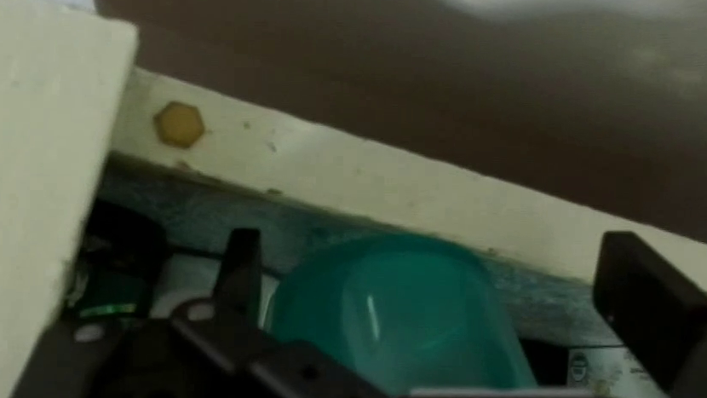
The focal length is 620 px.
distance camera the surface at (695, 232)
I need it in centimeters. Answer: About 44.0 centimeters.
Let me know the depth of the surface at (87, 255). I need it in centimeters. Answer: About 17.1 centimeters.
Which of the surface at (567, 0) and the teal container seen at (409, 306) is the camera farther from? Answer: The surface at (567, 0).
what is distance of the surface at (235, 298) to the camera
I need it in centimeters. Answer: About 12.5 centimeters.
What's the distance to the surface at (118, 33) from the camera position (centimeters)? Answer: About 12.0 centimeters.
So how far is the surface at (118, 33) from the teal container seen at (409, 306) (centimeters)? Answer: About 9.2 centimeters.
